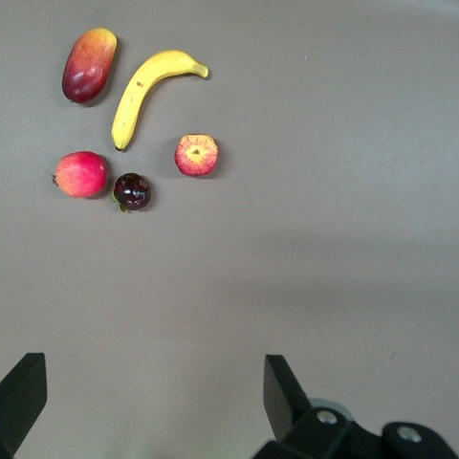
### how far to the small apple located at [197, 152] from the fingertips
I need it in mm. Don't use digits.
four hundred thirty-eight millimetres

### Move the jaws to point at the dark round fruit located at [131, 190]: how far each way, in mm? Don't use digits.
left by sixty-four millimetres / up by ninety-two millimetres

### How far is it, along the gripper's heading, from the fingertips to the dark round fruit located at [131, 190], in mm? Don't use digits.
four hundred twenty-nine millimetres

